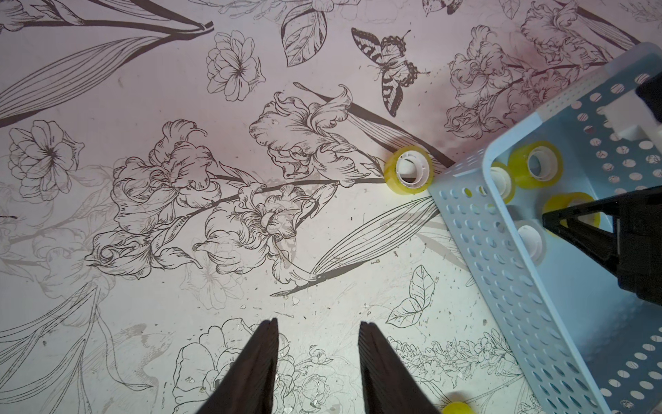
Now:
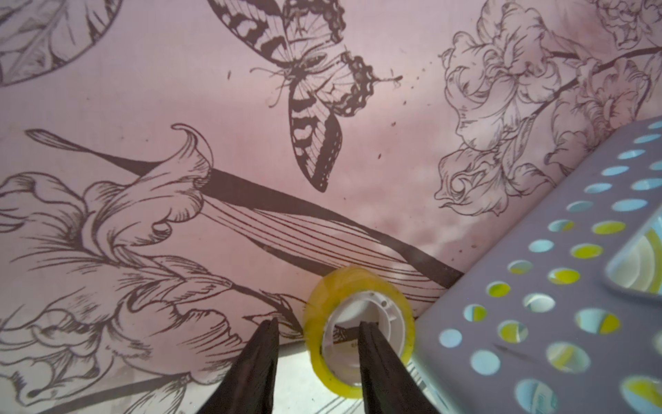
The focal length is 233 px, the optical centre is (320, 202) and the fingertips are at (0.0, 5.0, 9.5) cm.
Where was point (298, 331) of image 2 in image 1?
[381, 174]
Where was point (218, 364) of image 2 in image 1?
[350, 180]
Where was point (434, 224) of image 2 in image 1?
[443, 138]
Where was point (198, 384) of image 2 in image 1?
[342, 186]
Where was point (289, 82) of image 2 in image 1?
[382, 71]
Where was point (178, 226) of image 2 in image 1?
[338, 122]
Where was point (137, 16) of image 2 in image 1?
[329, 45]
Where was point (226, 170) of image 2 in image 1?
[356, 104]
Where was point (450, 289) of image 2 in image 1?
[448, 168]
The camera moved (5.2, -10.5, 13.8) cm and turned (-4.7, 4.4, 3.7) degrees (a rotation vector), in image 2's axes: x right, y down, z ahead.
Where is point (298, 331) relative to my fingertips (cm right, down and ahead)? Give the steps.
In image 1: (381, 174)
Lens distortion: small
Corrected for the turn = (381, 174) rotated by (4.7, -4.4, -3.7) degrees = (360, 152)
Parallax in y = 152 - 331 = -179 px
Pixels from centre = 152 - 202 = -50 px
Depth = (focal length * move down - pixels from centre * move ahead) / parallax = (233 * (-10.5) - (-50) * 13.8) / (-179) = (-2446.5 - (-690)) / (-179) = -1756.5 / (-179) = 9.8 cm
Right of the camera ~ -0.9 cm
Down from the camera ~ 5.1 cm
Offset = (right, down, depth) - fingertips = (-0.9, 5.1, 9.8) - (0.0, 5.0, 9.5) = (-0.9, 0.1, 0.3) cm
Between the fingers? yes
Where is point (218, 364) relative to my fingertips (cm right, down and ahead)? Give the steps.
In image 1: (350, 180)
Lens distortion: small
Corrected for the turn = (350, 180) rotated by (4.7, -4.4, -3.7) degrees = (330, 159)
Parallax in y = 159 - 364 = -205 px
Pixels from centre = 159 - 202 = -43 px
Depth = (focal length * move down - pixels from centre * move ahead) / parallax = (233 * (-10.5) - (-43) * 13.8) / (-205) = (-2446.5 - (-593.4)) / (-205) = -1853.1 / (-205) = 9.0 cm
Right of the camera ~ -4.0 cm
Down from the camera ~ 5.9 cm
Offset = (right, down, depth) - fingertips = (-4.0, 5.9, 9.0) - (0.0, 5.0, 9.5) = (-4.0, 0.9, -0.5) cm
Between the fingers? maybe
